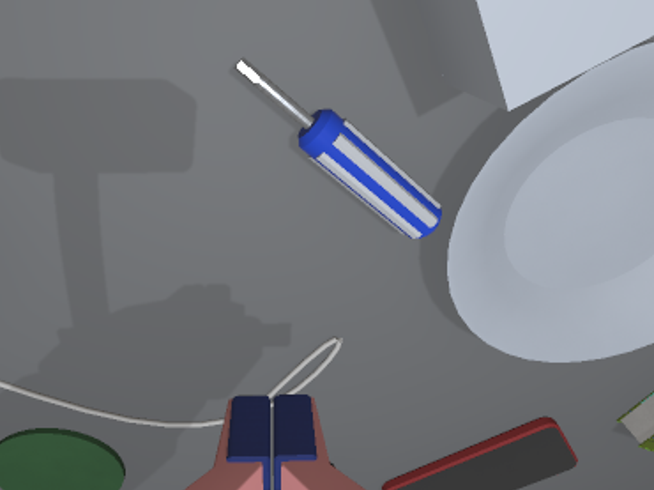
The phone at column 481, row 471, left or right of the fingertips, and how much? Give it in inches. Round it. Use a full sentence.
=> In the left-right direction, the phone at column 481, row 471 is displaced from the claw by 6 in right.
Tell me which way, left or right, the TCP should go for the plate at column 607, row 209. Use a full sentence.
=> To center on the plate at column 607, row 209, the arm must translate right.
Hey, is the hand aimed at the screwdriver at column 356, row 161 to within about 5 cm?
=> no
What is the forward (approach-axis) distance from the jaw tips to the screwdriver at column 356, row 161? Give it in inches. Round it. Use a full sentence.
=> Moving straight along its axis, the tool tip reaches the level of the screwdriver at column 356, row 161 after 3 in.
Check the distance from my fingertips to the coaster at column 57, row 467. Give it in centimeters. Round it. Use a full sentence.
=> From the fingertips, the distance to the coaster at column 57, row 467 comes to 26 cm.
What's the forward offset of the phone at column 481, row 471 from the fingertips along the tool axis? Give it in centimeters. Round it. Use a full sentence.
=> Along the gripper's pointing direction, the phone at column 481, row 471 lies ahead of the fingertips by 10 cm.
